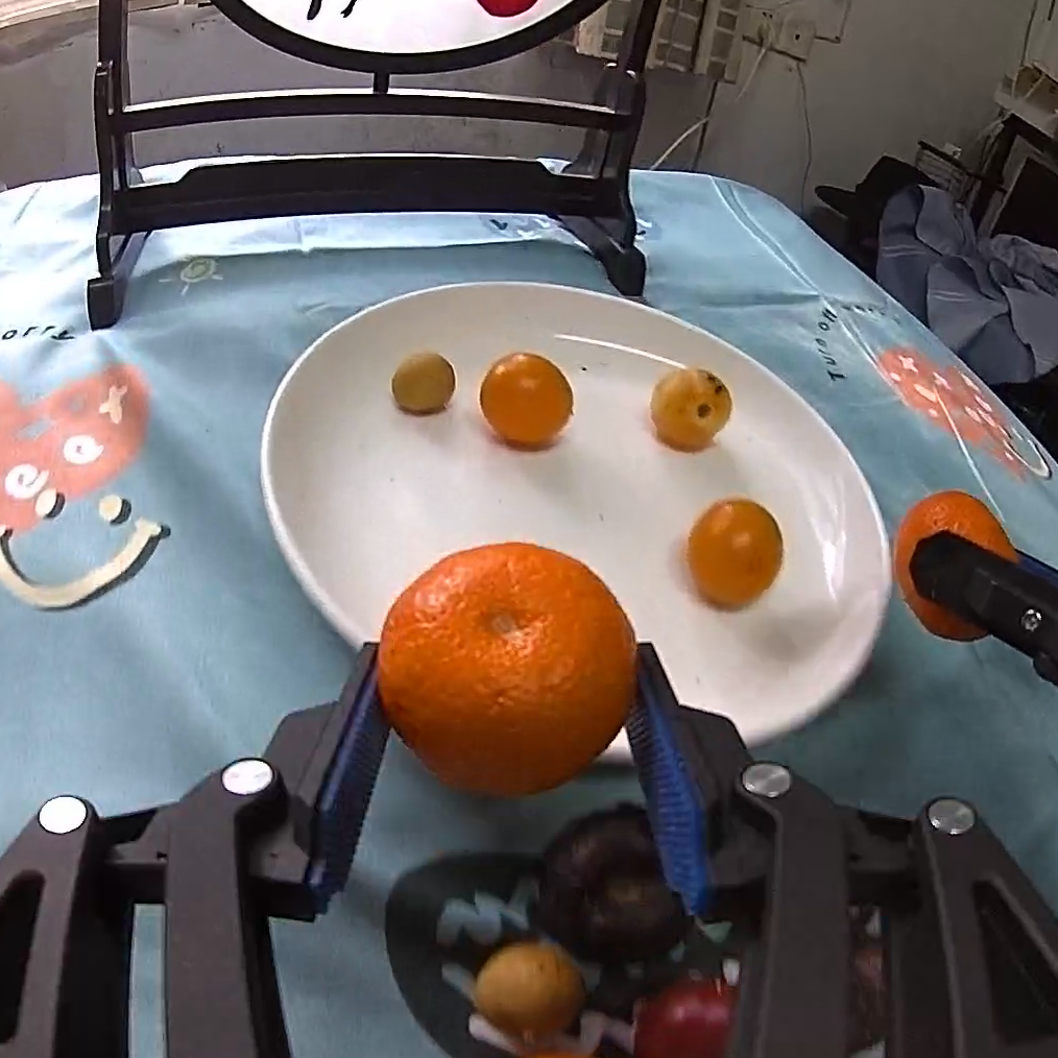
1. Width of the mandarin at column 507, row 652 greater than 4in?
no
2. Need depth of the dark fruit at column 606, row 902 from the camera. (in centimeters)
14.2cm
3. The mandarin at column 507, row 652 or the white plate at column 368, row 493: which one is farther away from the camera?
the white plate
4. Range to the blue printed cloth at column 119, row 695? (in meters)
0.171m
